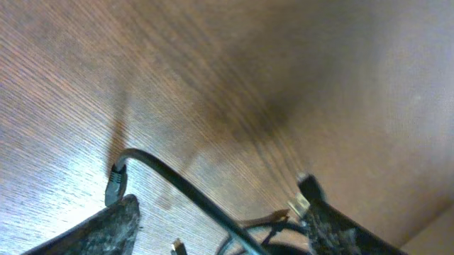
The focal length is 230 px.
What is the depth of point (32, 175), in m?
0.160
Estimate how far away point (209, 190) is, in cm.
24.0
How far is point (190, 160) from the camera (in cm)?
20.9
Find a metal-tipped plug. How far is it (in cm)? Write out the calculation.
Location: (115, 188)
Endpoints: (108, 183), (125, 188)
Size in pixels = √((125 - 108)² + (188 - 183)²) = 18 px
Physical size ≈ 1.4 cm
Distance = focal length × physical size / size in pixels = 230 × 1.4 / 18 = 17.9 cm
